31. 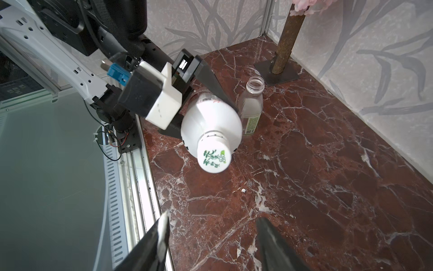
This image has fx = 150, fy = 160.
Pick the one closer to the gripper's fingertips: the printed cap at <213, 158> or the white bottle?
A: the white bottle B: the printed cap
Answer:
B
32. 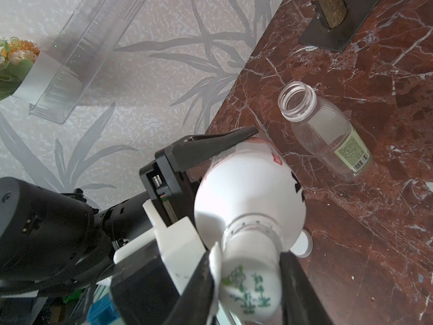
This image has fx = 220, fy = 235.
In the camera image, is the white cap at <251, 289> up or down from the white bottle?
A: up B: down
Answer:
B
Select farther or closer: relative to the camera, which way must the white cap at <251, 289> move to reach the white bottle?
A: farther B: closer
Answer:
A
